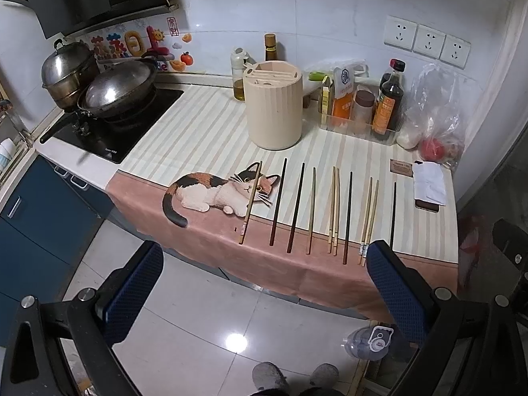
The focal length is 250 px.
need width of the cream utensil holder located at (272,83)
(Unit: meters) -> 0.14
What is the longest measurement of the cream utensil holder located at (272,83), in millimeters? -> 247
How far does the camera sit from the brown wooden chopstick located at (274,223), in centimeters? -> 54
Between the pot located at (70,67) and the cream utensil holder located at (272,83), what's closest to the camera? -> cream utensil holder
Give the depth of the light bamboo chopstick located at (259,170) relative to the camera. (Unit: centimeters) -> 64
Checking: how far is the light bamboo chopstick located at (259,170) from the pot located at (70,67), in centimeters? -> 94
